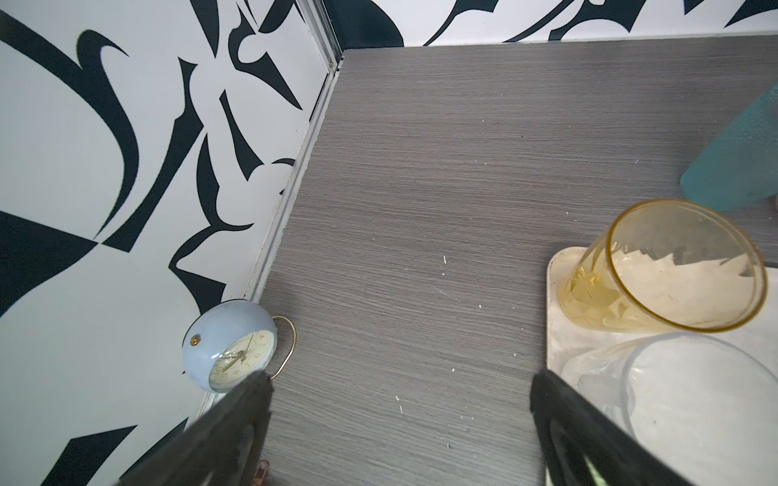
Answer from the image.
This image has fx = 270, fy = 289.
teleop check: sideways distance from claw to the clock? (in cm) Answer in JSON. Use signs: + is right.
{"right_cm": -16.2}
